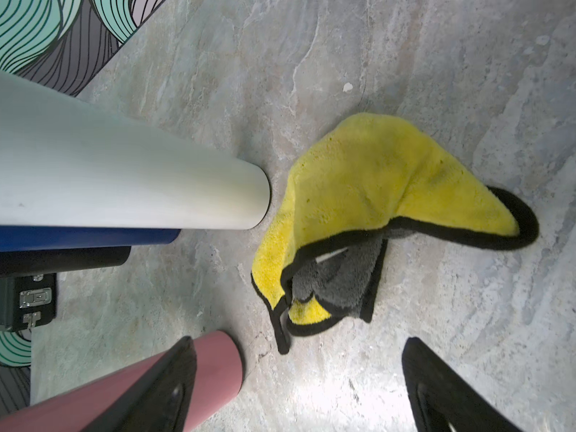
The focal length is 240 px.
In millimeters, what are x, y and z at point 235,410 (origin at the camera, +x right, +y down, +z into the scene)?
(-54, 188, 254)

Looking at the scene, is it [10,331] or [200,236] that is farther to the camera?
[10,331]

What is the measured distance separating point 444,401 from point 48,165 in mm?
167

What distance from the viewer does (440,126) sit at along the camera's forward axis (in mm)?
170

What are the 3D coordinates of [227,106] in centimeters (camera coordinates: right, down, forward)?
(-7.0, -12.0, 28.5)

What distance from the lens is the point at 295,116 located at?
235 millimetres

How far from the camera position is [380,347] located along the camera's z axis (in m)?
0.18

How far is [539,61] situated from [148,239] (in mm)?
375

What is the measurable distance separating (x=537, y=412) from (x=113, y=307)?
0.50m

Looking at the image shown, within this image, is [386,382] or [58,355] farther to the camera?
[58,355]

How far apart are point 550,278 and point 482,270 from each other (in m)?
0.03

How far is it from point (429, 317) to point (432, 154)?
0.10 meters

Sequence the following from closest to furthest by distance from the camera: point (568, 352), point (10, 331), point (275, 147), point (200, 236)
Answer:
point (568, 352), point (275, 147), point (200, 236), point (10, 331)

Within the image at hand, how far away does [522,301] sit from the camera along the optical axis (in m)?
0.14

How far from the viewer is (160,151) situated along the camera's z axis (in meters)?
0.15

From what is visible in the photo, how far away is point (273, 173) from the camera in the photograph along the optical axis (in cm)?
24.4

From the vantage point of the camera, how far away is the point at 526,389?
5.49 inches

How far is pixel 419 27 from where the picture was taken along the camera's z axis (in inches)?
7.13

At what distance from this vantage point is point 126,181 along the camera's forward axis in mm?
134

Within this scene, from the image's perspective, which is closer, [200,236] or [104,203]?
[104,203]

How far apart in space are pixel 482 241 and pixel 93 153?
0.673ft

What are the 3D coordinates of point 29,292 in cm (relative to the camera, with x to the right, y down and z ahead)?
(-49.3, 13.7, 48.0)

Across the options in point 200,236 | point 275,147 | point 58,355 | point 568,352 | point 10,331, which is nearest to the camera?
point 568,352
